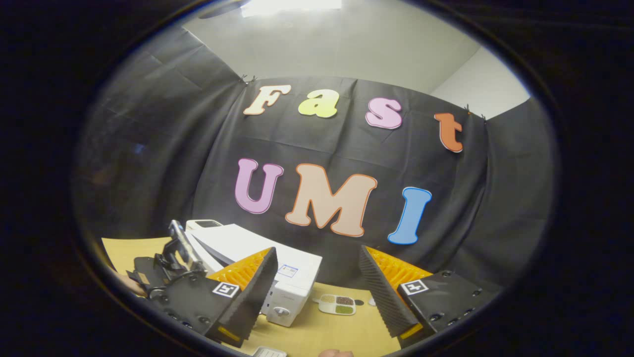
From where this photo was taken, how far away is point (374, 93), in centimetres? 74.5 centimetres
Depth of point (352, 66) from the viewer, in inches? 52.4 inches
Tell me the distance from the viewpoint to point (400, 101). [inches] 28.1 inches
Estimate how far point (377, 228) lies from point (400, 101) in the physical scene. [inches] 30.9 inches
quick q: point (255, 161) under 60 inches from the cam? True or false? true
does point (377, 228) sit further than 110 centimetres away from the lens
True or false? false
